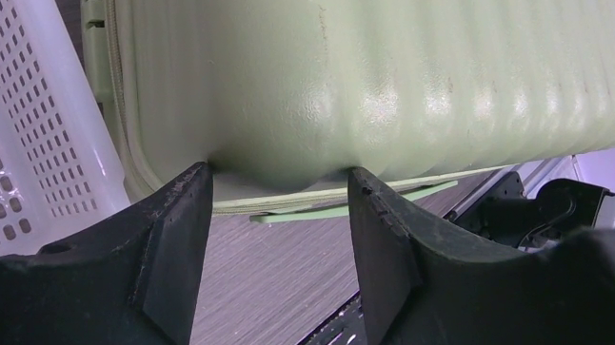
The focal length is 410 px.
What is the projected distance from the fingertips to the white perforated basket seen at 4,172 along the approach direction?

Around 7.1 cm forward.

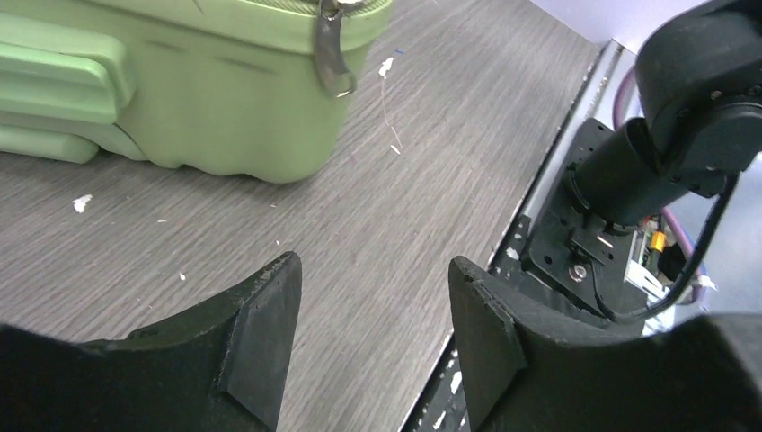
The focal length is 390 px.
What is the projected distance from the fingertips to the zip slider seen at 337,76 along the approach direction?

Around 5.3 cm forward.

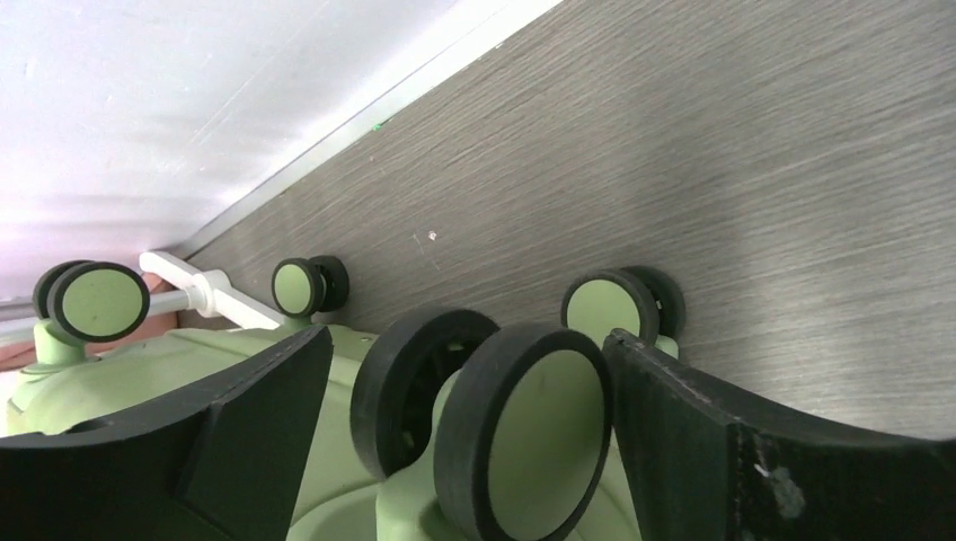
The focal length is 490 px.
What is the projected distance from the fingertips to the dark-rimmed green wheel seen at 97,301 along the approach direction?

Around 11.2 cm forward.

